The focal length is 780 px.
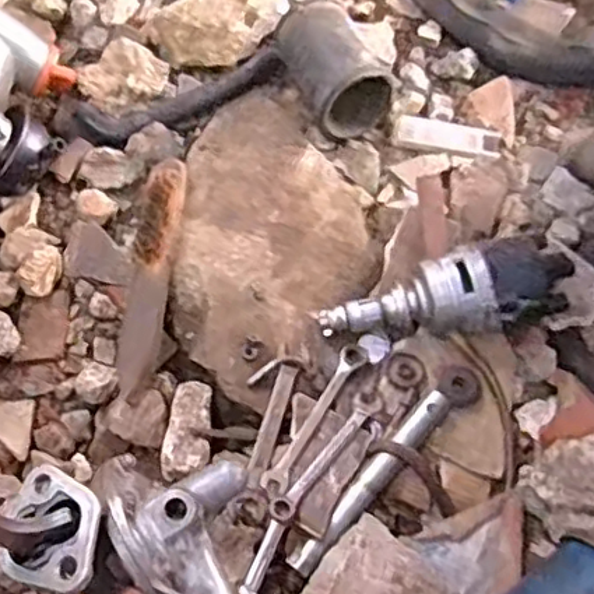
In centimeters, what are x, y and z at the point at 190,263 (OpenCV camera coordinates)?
(-9.7, -3.0, 69.7)

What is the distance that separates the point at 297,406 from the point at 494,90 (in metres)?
0.39

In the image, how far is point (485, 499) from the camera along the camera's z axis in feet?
2.10

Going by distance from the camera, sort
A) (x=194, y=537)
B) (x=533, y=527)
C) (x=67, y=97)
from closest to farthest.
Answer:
(x=194, y=537)
(x=533, y=527)
(x=67, y=97)

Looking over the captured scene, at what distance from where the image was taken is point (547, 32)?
845 millimetres

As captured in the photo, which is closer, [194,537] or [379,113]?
[194,537]

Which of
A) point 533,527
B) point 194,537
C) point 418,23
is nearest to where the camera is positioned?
point 194,537

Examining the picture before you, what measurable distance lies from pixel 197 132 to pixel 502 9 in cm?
32.6

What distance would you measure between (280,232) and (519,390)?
241 millimetres

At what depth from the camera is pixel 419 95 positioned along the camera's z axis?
31.75 inches

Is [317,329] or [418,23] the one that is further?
[418,23]

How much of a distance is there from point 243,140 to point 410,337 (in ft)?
0.82

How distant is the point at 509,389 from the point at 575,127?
0.30 m

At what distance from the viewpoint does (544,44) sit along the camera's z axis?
834 mm

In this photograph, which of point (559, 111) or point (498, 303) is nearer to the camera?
point (498, 303)

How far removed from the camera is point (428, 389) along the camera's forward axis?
0.67m

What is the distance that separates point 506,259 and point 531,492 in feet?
0.60

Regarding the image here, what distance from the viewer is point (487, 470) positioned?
649 mm

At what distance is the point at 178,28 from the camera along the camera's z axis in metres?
0.81

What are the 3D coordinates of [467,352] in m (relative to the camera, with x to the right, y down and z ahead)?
(0.136, 0.047, 0.677)

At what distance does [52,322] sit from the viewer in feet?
2.21

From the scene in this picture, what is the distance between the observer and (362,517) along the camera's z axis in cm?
61.6

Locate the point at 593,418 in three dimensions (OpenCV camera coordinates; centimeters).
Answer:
(21.6, 9.2, 62.9)
